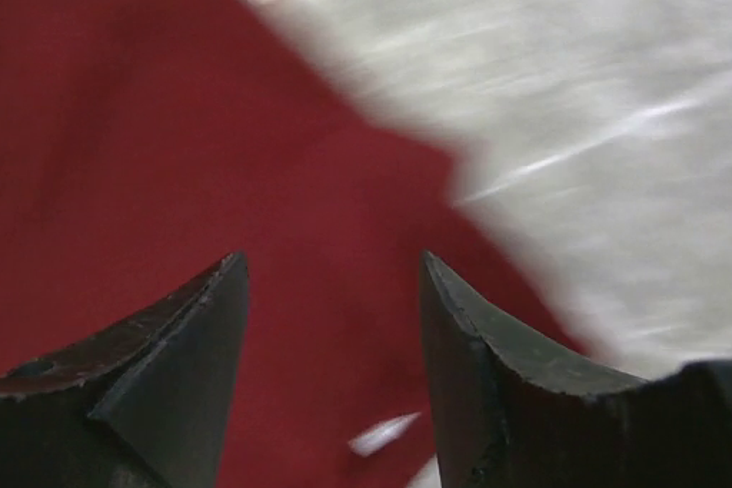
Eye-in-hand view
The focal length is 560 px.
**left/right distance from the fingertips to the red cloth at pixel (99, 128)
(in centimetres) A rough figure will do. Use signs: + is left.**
9

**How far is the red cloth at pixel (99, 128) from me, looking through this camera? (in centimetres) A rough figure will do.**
21

